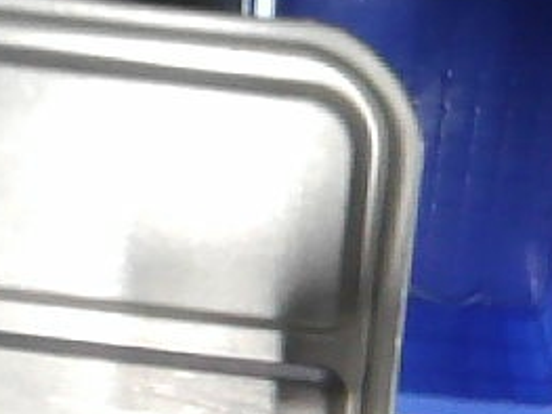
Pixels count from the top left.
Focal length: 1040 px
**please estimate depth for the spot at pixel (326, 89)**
0.138 m

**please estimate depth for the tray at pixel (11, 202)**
0.153 m

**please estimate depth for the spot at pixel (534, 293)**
0.673 m

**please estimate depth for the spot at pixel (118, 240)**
0.153 m

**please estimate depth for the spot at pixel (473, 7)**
0.655 m

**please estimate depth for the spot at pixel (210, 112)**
0.146 m

